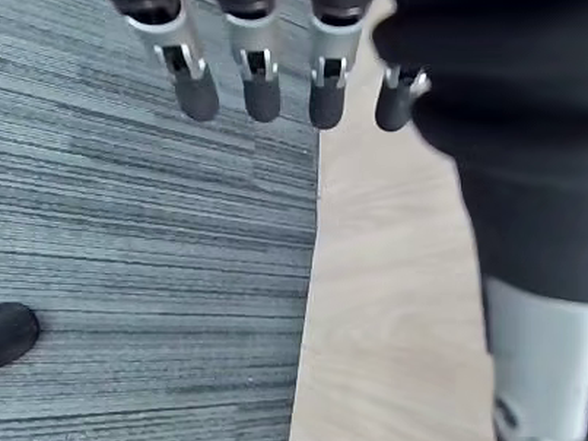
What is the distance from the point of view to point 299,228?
2.321 feet

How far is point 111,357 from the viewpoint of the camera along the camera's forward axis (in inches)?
21.95

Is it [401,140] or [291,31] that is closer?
[401,140]

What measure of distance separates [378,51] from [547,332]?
7.5 centimetres

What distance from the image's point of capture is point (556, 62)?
0.06 metres

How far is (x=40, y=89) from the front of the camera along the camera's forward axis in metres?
0.57

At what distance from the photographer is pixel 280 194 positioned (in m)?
0.70

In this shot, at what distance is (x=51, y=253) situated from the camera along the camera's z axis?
548mm

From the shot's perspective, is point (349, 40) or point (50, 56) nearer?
point (349, 40)

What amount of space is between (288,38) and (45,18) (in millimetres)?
359

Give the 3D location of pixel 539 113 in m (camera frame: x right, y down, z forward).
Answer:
(0.040, -0.017, 0.068)

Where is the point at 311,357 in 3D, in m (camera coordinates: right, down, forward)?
(0.028, 0.204, 0.663)

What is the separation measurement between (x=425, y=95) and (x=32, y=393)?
0.58 meters

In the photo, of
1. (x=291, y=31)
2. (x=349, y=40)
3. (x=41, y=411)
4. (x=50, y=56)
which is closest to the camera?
(x=349, y=40)

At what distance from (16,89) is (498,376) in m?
0.62

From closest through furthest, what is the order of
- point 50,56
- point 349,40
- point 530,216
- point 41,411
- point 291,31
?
point 530,216 < point 349,40 < point 41,411 < point 50,56 < point 291,31

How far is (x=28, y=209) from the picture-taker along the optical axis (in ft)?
1.79

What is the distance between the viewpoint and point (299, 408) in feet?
2.18

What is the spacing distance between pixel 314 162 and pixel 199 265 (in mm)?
260

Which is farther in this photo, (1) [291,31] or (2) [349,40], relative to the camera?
(1) [291,31]

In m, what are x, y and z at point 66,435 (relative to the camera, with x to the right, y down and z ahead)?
(-0.257, 0.244, 0.525)

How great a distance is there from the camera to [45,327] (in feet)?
1.75

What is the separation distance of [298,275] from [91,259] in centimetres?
28.8
